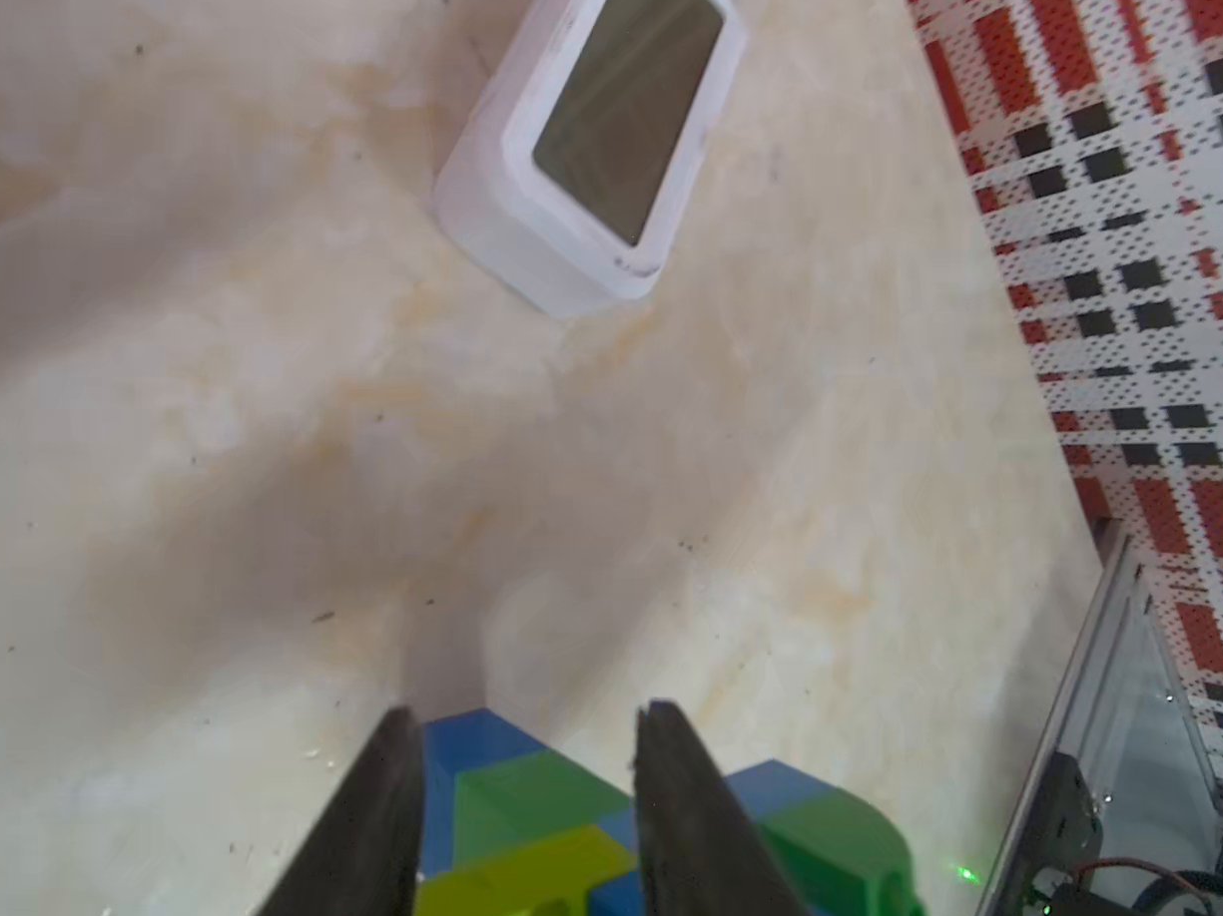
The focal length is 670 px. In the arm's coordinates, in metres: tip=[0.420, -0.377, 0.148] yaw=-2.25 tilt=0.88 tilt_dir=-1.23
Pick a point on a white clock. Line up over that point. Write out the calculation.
White clock: pixel (605, 93)
Where the gripper would land: (300, 642)
Offset right in the picture ≈ 0.071 m
Offset up in the picture ≈ 0.162 m
Picture right, in the arm's axes = (cos(yaw), sin(yaw)) = (cos(-2.25), sin(-2.25)) = (-0.628, -0.778)
Picture up, in the arm's axes = (-sin(yaw), cos(yaw)) = (0.778, -0.628)
Move = offset right × picture right + offset up × picture up = 0.071 × (-0.628, -0.778) + 0.162 × (0.778, -0.628) = (0.081, -0.157) m
New position = tip + move = (0.420, -0.377) + (0.081, -0.157) = (0.501, -0.534) m
Distance to move = √(0.081² + (-0.157)²) = 0.177 m
Lined up before moving (within 0.02 m)? 0.177 ≥ 0.02, so no
